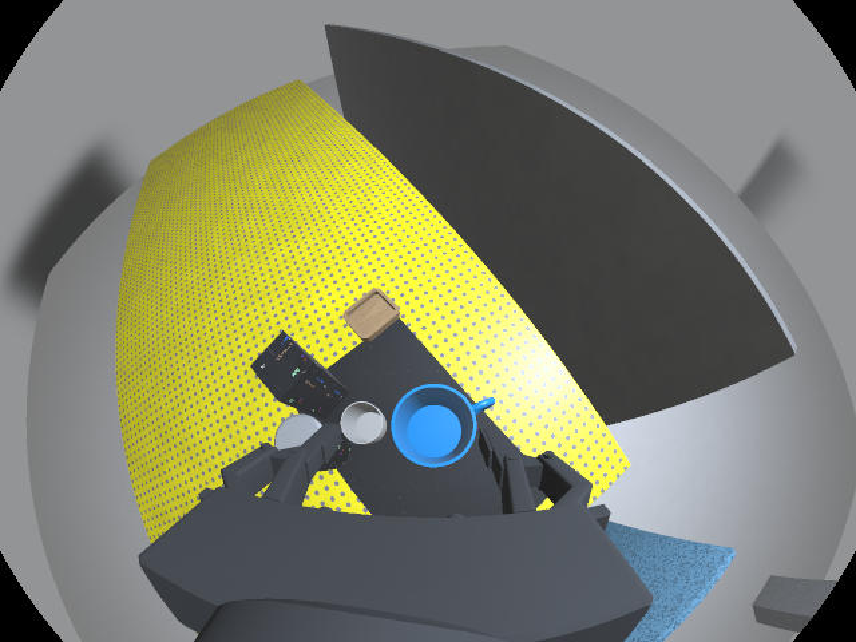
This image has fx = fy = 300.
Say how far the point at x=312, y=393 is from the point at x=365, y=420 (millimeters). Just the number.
113

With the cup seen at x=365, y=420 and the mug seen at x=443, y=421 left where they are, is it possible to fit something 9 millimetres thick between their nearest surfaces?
yep

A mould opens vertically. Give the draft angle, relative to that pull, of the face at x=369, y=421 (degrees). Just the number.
90

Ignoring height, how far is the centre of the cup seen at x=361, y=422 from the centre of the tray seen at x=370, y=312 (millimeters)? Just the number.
185

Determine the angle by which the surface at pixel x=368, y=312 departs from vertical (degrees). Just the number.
89

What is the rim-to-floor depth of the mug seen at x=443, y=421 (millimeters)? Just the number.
99

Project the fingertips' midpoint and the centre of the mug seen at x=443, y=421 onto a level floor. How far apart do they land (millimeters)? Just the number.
27

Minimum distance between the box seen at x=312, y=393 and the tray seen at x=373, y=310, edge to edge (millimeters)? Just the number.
76

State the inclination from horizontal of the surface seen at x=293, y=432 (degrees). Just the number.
0

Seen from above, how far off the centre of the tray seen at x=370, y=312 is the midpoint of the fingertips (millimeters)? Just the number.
234

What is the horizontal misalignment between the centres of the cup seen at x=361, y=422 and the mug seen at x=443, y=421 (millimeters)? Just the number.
96

